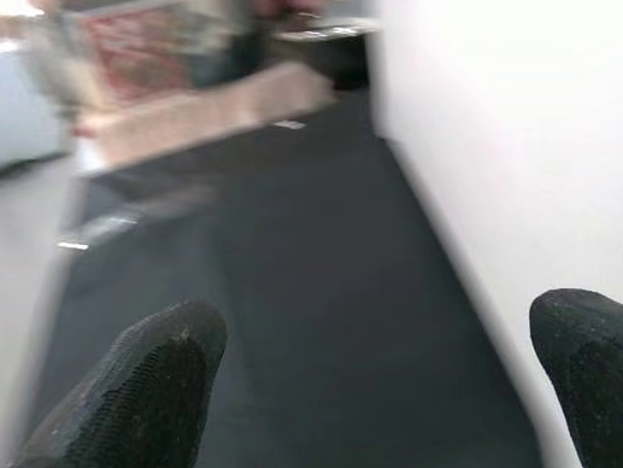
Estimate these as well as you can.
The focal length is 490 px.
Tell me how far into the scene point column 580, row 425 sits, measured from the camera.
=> ~7.8 cm
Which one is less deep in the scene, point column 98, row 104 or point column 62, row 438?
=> point column 62, row 438
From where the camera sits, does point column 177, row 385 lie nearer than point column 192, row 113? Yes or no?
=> yes
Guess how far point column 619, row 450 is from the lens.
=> ~7.0 cm
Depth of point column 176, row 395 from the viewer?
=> ~7.8 cm
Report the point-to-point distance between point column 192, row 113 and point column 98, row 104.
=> ~20.3 cm
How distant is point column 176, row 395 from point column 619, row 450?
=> ~6.8 cm
